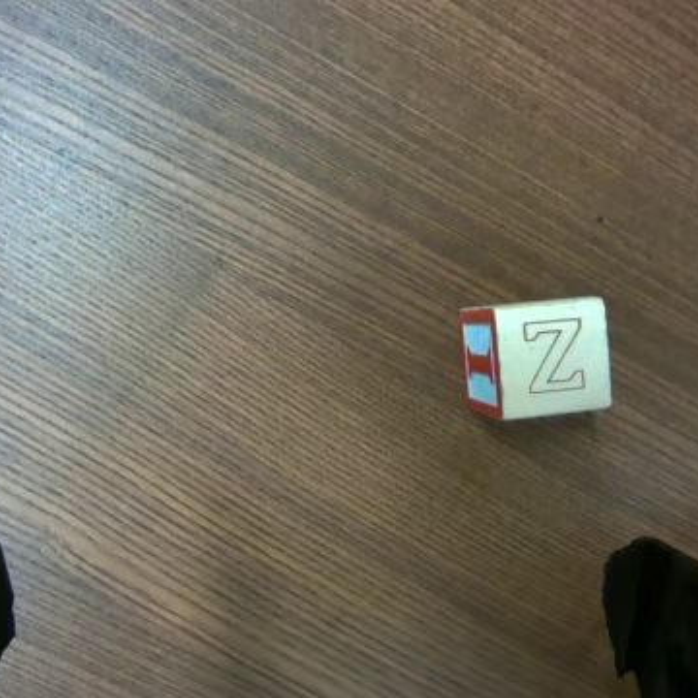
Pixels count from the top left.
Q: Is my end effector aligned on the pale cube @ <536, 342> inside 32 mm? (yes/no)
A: no
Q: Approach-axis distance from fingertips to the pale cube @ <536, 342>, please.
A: 7.7 cm ahead.
